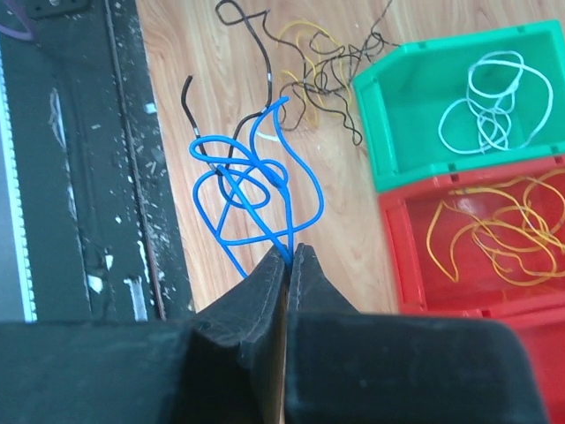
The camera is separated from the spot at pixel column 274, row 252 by 13.4 cm.
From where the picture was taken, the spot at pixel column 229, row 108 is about 41.3 cm away.
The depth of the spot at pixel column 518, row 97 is 36.1 cm.
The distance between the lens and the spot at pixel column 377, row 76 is 35.4 cm.
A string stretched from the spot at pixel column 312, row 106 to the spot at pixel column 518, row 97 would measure 20.6 cm.
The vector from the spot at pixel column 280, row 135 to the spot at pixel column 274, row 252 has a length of 28.2 cm.
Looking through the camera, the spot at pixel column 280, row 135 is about 40.0 cm away.
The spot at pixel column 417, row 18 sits 41.2 cm from the camera.
